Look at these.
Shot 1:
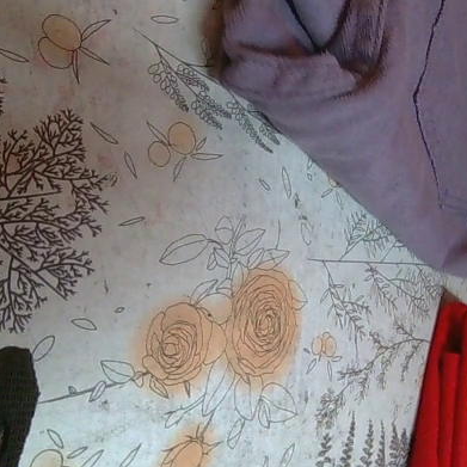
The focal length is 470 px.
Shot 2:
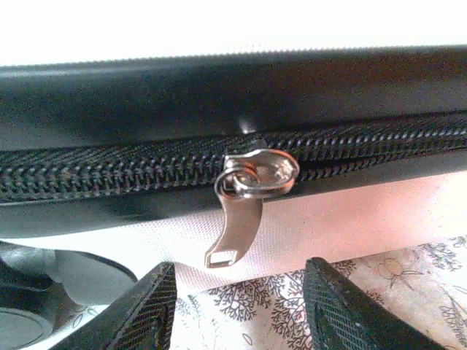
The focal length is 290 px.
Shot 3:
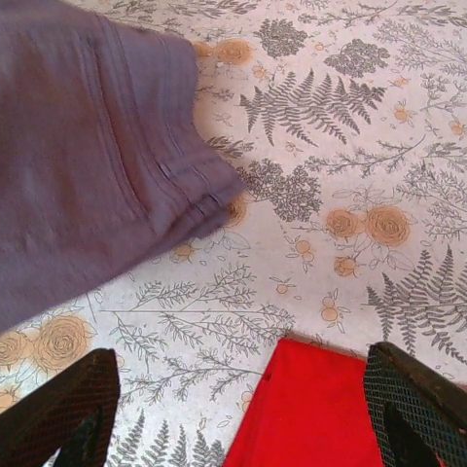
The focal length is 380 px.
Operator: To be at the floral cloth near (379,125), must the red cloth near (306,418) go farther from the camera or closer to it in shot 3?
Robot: Farther
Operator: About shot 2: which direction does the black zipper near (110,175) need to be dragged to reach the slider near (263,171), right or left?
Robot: Right
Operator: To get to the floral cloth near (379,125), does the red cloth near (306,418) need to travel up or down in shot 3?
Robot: Up
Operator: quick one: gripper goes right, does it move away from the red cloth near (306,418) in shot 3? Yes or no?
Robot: No
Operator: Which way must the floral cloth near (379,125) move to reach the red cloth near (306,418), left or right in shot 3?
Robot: Left
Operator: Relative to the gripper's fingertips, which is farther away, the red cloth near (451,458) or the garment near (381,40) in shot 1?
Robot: The red cloth
